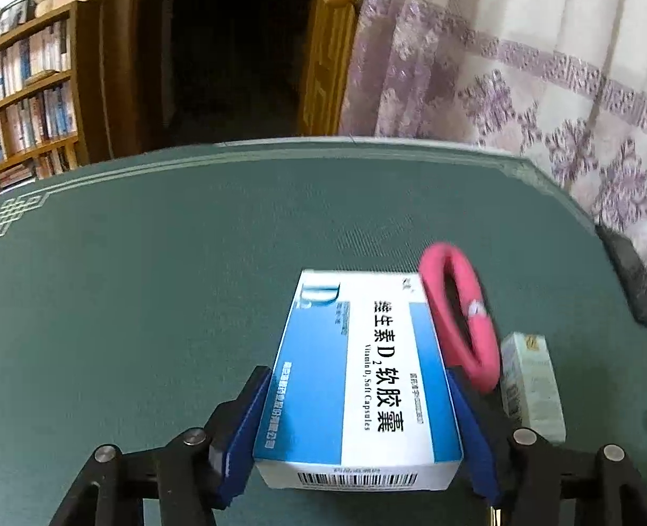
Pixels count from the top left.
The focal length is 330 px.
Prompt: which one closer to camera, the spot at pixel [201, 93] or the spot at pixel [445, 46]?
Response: The spot at pixel [445, 46].

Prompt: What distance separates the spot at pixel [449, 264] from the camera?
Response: 0.7 ft.

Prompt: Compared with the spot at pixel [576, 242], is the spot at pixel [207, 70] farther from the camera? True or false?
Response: True.

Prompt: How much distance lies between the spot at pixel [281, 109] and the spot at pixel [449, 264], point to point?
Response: 9.5 ft.

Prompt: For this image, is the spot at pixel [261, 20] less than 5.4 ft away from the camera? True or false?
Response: False.

